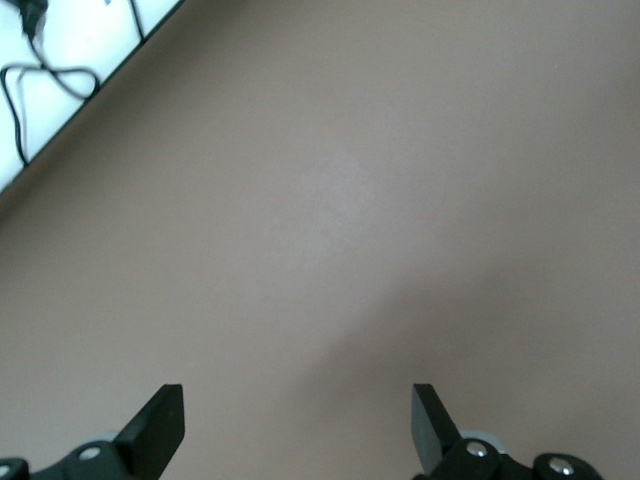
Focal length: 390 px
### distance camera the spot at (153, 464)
approximately 12.5 centimetres

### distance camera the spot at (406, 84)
approximately 41.6 centimetres

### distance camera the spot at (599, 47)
approximately 38.9 centimetres

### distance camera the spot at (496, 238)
approximately 40.3 centimetres

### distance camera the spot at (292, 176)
approximately 43.4 centimetres

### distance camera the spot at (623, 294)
approximately 38.5 centimetres

